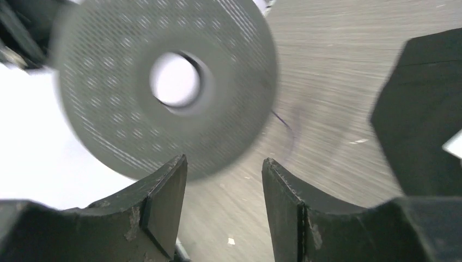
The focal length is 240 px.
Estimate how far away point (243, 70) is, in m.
0.226
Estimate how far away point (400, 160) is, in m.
0.310
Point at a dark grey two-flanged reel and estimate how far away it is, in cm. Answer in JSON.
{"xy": [117, 34], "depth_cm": 18.0}
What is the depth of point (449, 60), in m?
0.323
